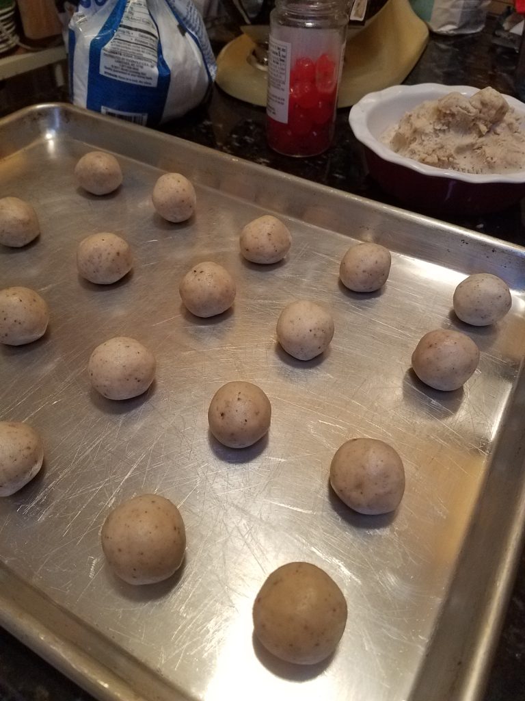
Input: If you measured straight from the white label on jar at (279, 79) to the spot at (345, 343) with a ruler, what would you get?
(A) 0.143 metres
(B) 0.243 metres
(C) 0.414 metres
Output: (B) 0.243 metres
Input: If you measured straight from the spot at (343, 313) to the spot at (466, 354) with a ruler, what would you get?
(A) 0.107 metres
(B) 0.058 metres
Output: (A) 0.107 metres
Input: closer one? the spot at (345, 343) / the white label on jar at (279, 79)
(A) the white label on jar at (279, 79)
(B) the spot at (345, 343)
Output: (B) the spot at (345, 343)
